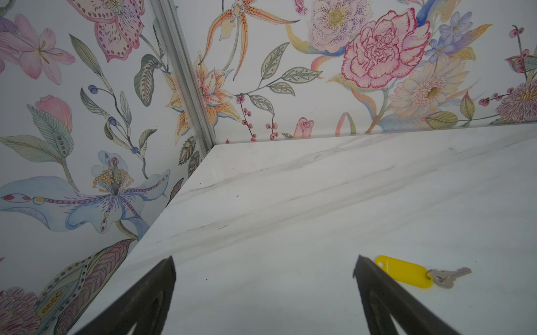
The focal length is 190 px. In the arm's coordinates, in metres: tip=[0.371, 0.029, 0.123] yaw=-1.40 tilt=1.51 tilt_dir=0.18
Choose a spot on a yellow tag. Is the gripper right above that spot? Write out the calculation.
Yellow tag: pixel (407, 272)
Where the gripper would land: below the picture
Gap right in the picture ≈ 0.130 m
Gap up in the picture ≈ 0.055 m
Picture right, in the arm's axes = (cos(yaw), sin(yaw)) = (cos(-1.40), sin(-1.40)) = (0.170, -0.985)
Picture up, in the arm's axes = (-sin(yaw), cos(yaw)) = (0.985, 0.170)
Move = gap right · picture right + gap up · picture up = 0.130 · (0.170, -0.985) + 0.055 · (0.985, 0.170) = (0.076, -0.119) m
Goal = tip + move = (0.371, 0.029) + (0.076, -0.119) = (0.447, -0.090) m
Distance to move = √(0.076² + (-0.119)²) = 0.141 m
Lined up (within 0.02 m)? 0.141 ≥ 0.02, so no
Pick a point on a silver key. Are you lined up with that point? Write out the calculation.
Silver key: pixel (444, 278)
Where the gripper would land: below the picture
Gap right in the picture ≈ 0.160 m
Gap up in the picture ≈ 0.046 m
Picture right, in the arm's axes = (cos(yaw), sin(yaw)) = (cos(-1.40), sin(-1.40)) = (0.170, -0.985)
Picture up, in the arm's axes = (-sin(yaw), cos(yaw)) = (0.985, 0.170)
Move = gap right · picture right + gap up · picture up = 0.160 · (0.170, -0.985) + 0.046 · (0.985, 0.170) = (0.073, -0.150) m
Goal = tip + move = (0.371, 0.029) + (0.073, -0.150) = (0.444, -0.121) m
Distance to move = √(0.073² + (-0.150)²) = 0.167 m
Lined up (within 0.02 m)? 0.167 ≥ 0.02, so no
